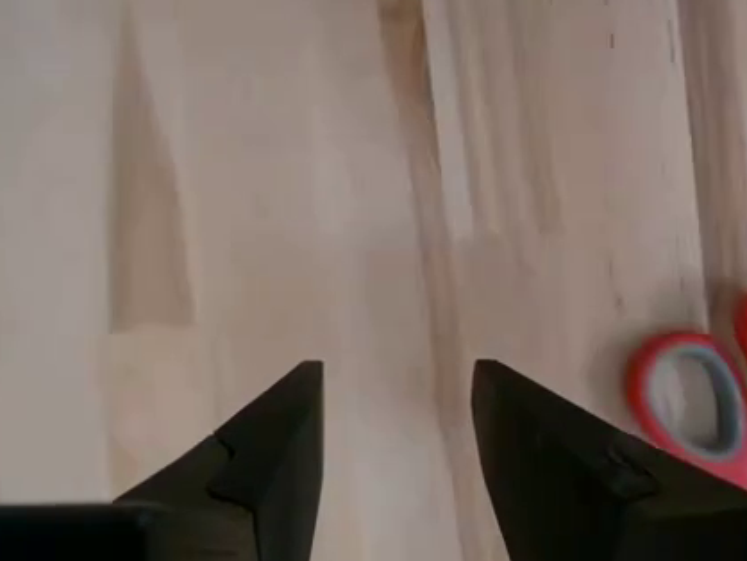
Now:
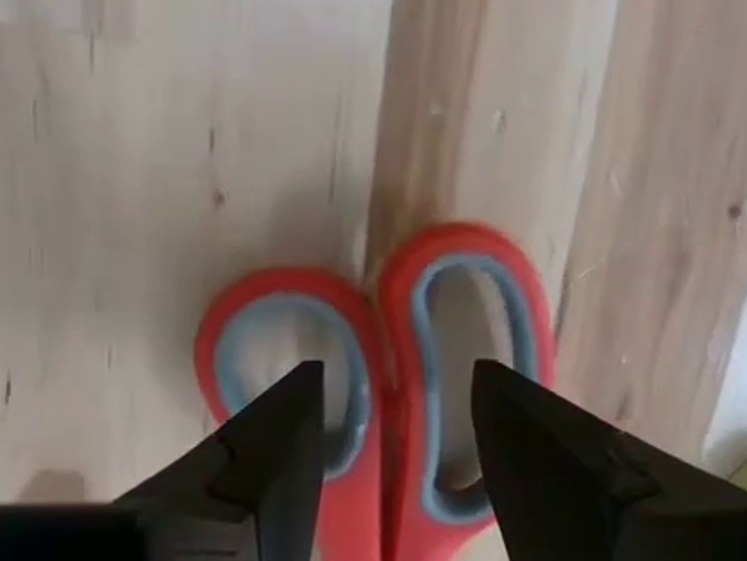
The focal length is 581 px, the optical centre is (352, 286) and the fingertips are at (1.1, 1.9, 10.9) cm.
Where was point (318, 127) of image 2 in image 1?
[667, 252]
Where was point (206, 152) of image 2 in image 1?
[608, 278]
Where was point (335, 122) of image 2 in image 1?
[676, 247]
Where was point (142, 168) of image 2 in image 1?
[574, 294]
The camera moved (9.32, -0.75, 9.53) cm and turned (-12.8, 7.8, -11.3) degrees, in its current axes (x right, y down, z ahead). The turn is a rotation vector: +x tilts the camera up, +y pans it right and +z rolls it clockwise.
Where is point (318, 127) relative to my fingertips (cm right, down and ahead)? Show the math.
Match in image 1: (667, 252)
Lens distortion: small
Without the rotation = (667, 252) rotated by (12.8, -7.8, 11.3) degrees = (591, 179)
Shift in x = 591 - 318 = 273 px
Pixels from centre = 591 - 352 = 239 px
Depth = (focal length · move right - pixels from centre · move ahead) / shift = (581 · 9.32 - 239 · 9.53) / 273 = (5414.92 - 2277.67) / 273 = 3137.25 / 273 = 11.5 cm
Right of the camera = (x - centre x) · depth / focal length = (318 - 352) · 11.5 / 581 = -0.7 cm
Down from the camera = (y - centre y) · depth / focal length = (127 - 286) · 11.5 / 581 = -3.1 cm
From the fingertips = (right, down, depth) - fingertips = (-0.7, -3.1, 11.5) - (1.1, 1.9, 10.9) = (-1.8, -5.0, 0.6) cm
Is that point where the fingertips would close? no
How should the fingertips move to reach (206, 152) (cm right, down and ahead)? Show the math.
Match in image 1: (608, 278)
Lens distortion: small
Without the rotation = (608, 278) rotated by (12.8, -7.8, 11.3) degrees = (532, 192)
Shift in x = 532 - 206 = 326 px
Pixels from centre = 532 - 352 = 180 px
Depth = (focal length · move right - pixels from centre · move ahead) / shift = (581 · 9.32 - 180 · 9.53) / 326 = (5414.92 - 1715.4) / 326 = 3699.52 / 326 = 11.3 cm
Right of the camera = (x - centre x) · depth / focal length = (206 - 352) · 11.3 / 581 = -2.8 cm
Down from the camera = (y - centre y) · depth / focal length = (152 - 286) · 11.3 / 581 = -2.6 cm
From the fingertips = (right, down, depth) - fingertips = (-2.8, -2.6, 11.3) - (1.1, 1.9, 10.9) = (-3.9, -4.5, 0.4) cm
Is that point where the fingertips would close? no
